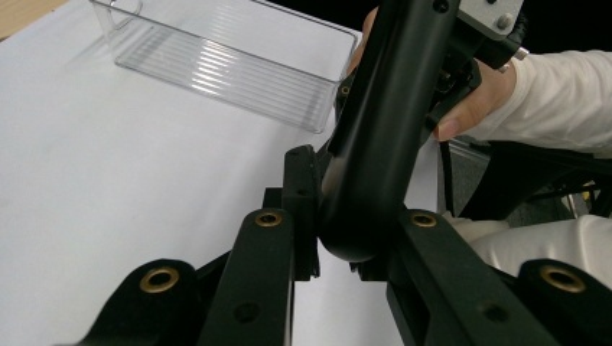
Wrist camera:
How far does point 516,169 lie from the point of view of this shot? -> Approximately 42 centimetres.
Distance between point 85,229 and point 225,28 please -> I'd say 32 centimetres.
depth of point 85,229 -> Looks like 25 centimetres.
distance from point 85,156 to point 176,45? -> The distance is about 19 centimetres.
